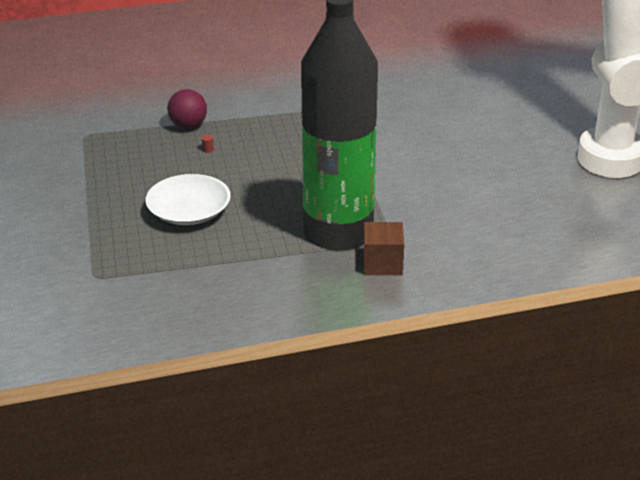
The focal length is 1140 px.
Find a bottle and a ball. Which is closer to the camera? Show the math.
Bottle: at (338, 131), depth ≈ 130.1 cm
Ball: at (187, 109), depth ≈ 160.1 cm
Comparison: 130.1 < 160.1
Closer to the camera: bottle
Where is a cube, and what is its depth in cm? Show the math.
Position in the image: (383, 248)
Edge pixels: (384, 222), (384, 274)
Size in the image = 274 - 222 = 52 px
True size ≈ 6.2 cm
Depth = focal length × true size / size in the image = 1140 × 6.2 / 52 = 135.9 cm
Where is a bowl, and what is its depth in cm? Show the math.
Position in the image: (188, 199)
Edge pixels: (146, 199), (228, 199)
Size in the image = 228 - 146 = 82 px
True size ≈ 10.4 cm
Depth = focal length × true size / size in the image = 1140 × 10.4 / 82 = 144.6 cm
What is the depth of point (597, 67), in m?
1.488
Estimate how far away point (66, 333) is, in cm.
128.0
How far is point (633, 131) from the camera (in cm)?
151.4
